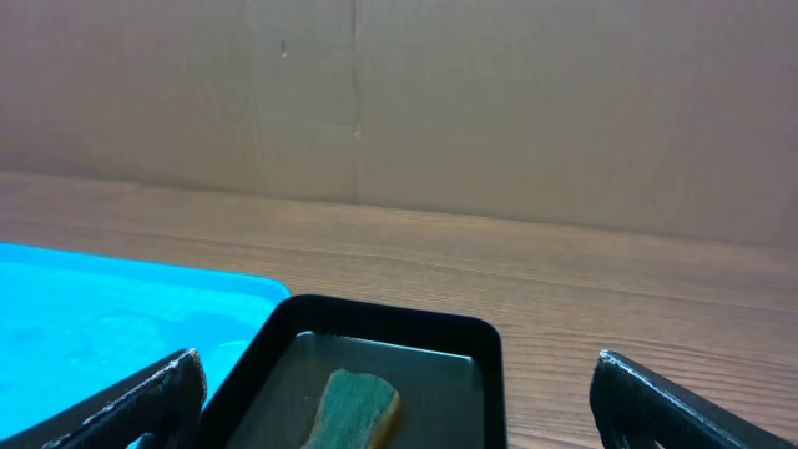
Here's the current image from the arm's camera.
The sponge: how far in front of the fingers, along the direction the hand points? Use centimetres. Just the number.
11.9
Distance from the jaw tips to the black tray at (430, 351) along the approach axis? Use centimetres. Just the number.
20.1
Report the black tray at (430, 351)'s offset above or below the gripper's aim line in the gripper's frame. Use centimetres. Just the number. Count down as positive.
17.5
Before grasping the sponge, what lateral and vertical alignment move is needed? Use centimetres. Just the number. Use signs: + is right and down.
(-2.5, 14.8)
